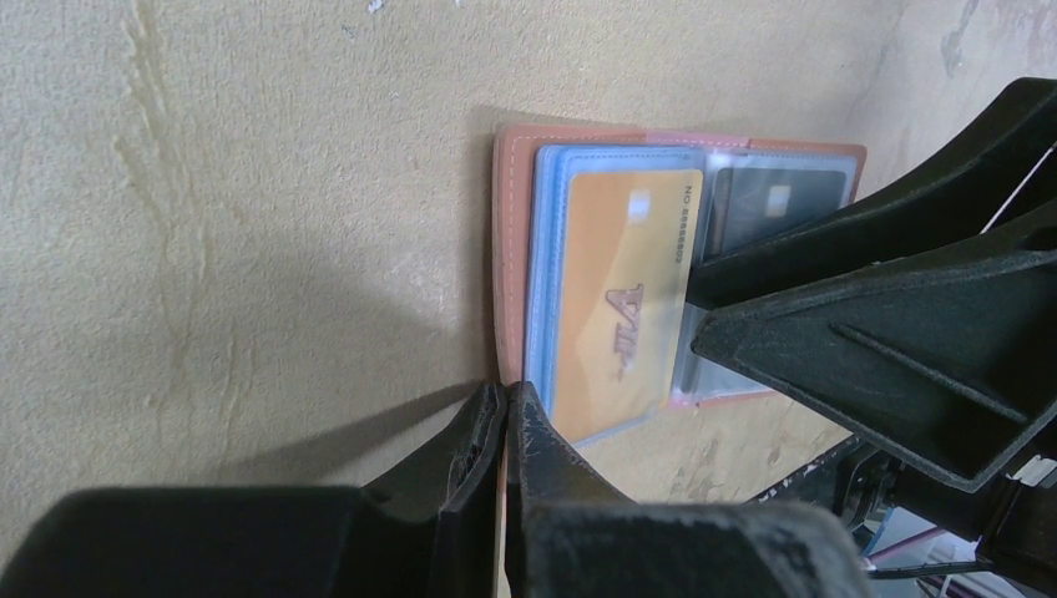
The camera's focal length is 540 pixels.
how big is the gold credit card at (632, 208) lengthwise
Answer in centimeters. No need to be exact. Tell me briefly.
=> In real life, the gold credit card at (632, 208) is about 8 centimeters long.
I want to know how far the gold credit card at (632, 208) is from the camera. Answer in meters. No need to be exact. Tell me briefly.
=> Measured from the camera, the gold credit card at (632, 208) is 0.16 meters away.
